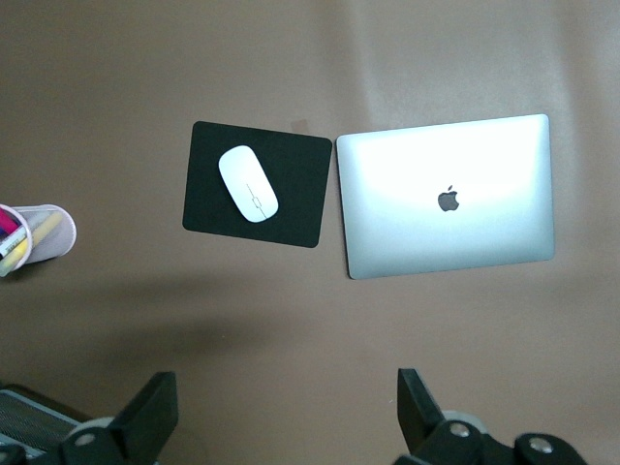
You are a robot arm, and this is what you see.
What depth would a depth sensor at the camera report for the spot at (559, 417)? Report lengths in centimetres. 57.3
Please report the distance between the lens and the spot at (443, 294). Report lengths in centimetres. 56.1
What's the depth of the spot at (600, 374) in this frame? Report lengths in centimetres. 56.5
